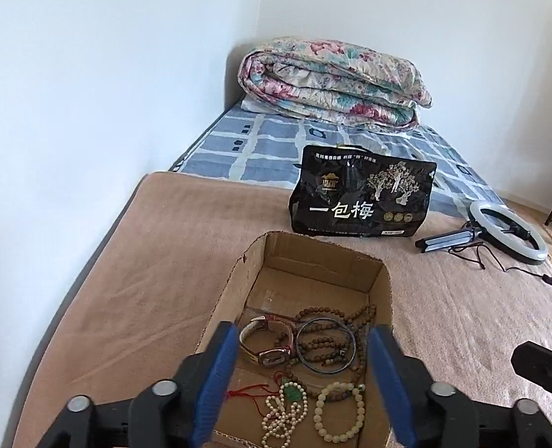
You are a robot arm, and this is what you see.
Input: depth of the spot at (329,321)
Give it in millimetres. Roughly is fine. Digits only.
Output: 350
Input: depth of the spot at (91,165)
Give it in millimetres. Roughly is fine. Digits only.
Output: 382
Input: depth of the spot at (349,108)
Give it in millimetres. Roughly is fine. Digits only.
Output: 1075
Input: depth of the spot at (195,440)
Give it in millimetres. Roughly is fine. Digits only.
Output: 63
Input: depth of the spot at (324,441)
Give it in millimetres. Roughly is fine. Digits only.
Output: 227
